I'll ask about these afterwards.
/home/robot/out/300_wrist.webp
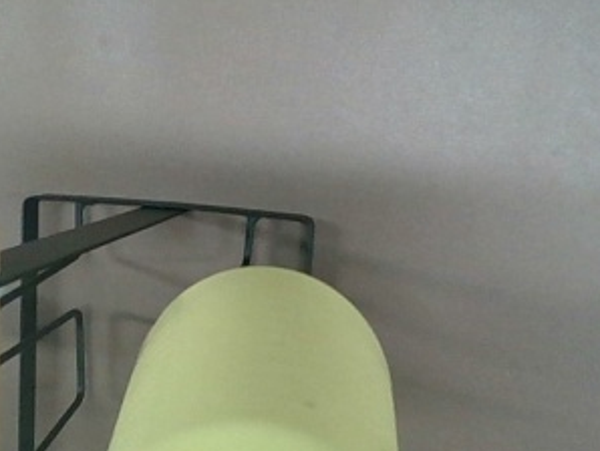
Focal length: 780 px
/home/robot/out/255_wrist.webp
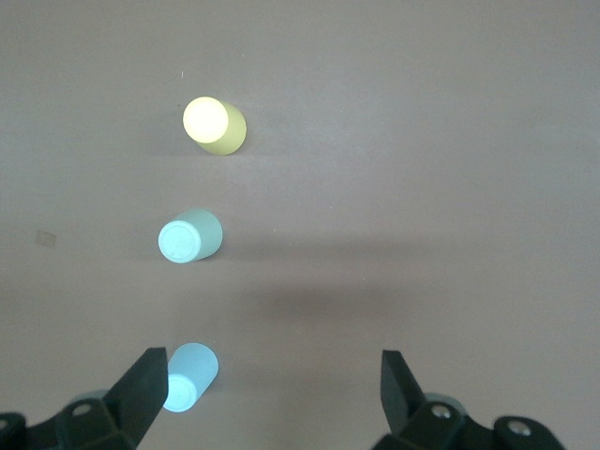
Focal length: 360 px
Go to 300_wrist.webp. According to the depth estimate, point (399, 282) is 344 millimetres from the camera.
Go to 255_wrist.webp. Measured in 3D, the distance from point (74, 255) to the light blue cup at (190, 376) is 264 millimetres.
